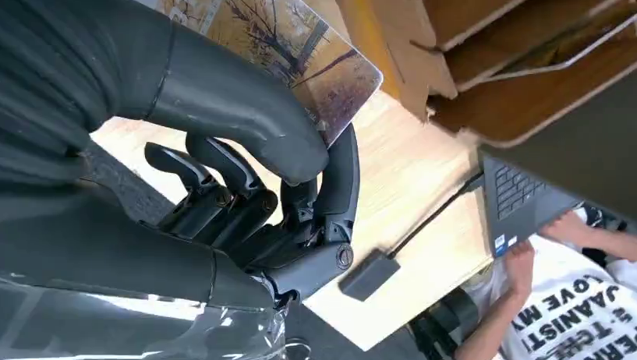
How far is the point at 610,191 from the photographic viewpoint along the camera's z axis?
0.819 feet

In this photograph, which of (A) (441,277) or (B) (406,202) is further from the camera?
(A) (441,277)

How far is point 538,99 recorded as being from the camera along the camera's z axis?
0.569 feet

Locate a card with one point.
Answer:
[291,46]

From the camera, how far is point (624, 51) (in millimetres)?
173

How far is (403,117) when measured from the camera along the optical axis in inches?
12.21

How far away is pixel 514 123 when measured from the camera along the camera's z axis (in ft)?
0.561

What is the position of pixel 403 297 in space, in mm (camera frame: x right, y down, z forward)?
(133, 183, 520)

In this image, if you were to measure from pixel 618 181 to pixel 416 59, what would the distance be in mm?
206

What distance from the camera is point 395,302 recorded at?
52.2cm

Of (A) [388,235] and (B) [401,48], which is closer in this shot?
(B) [401,48]

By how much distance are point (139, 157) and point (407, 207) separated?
0.917ft

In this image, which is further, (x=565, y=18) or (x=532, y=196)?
(x=532, y=196)

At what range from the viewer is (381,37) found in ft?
0.645

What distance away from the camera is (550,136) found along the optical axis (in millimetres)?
322

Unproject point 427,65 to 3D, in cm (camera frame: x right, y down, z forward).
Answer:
(5.4, -5.6, 16.5)

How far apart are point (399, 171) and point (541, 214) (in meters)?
0.311

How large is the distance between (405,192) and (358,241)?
0.253 feet
